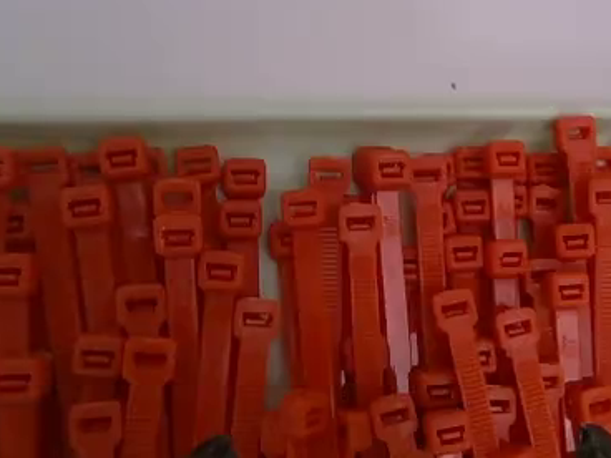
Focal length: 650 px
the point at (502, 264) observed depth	14.3 cm
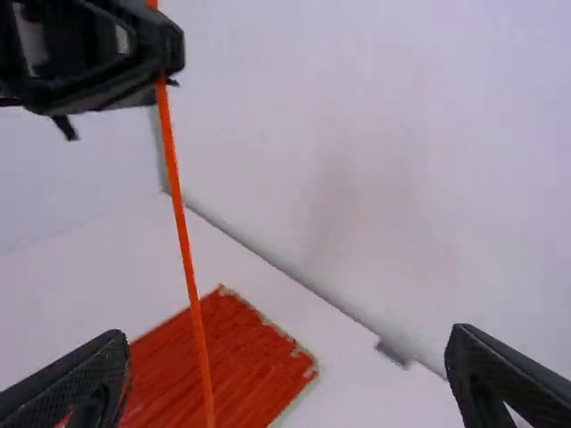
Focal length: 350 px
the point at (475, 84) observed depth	40.7 cm
